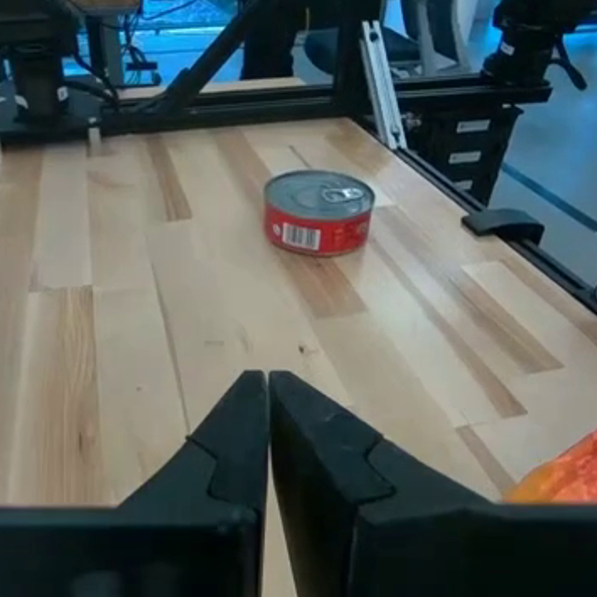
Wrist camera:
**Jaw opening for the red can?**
0.077 metres

